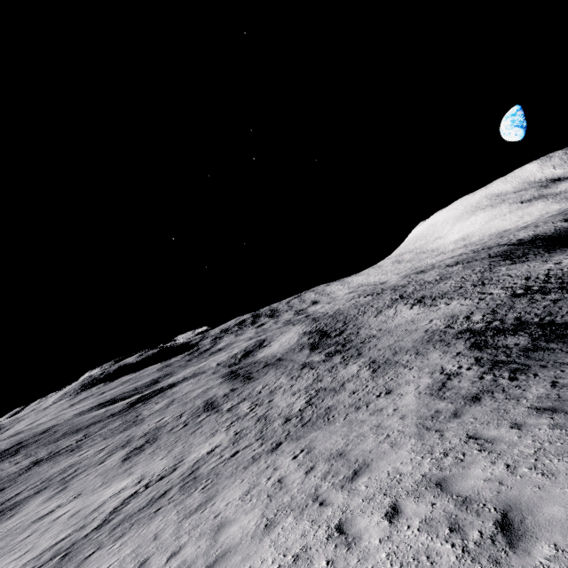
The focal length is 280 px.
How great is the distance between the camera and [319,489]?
298 inches

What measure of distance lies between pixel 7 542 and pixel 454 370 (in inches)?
998

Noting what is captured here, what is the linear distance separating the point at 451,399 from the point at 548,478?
263 inches

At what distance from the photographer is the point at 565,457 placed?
5098 mm

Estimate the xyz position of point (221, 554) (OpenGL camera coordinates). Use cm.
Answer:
(-141, -610, -641)

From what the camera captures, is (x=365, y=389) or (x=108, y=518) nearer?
(x=108, y=518)

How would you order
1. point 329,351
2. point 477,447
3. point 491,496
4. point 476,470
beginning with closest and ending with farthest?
point 491,496, point 476,470, point 477,447, point 329,351

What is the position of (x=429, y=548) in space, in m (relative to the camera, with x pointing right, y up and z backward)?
(2.15, -3.89, -4.18)

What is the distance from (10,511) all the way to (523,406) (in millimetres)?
32126

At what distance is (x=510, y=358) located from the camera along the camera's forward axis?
14.3 meters

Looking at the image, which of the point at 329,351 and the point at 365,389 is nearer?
the point at 365,389

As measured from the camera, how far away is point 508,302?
30.0 metres

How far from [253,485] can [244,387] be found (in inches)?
976

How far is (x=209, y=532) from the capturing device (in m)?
7.63

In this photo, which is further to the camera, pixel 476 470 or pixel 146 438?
pixel 146 438

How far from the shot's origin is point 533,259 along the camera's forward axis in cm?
4778

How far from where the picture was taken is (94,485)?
19062 millimetres

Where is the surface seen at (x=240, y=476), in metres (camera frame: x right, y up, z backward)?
(-1.74, -7.59, -11.22)

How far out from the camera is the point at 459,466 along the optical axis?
608cm

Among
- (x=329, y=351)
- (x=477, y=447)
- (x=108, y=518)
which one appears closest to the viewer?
(x=477, y=447)

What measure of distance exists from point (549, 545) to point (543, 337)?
17289mm

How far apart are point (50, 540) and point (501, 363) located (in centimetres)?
2249

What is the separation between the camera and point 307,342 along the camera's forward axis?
168 ft
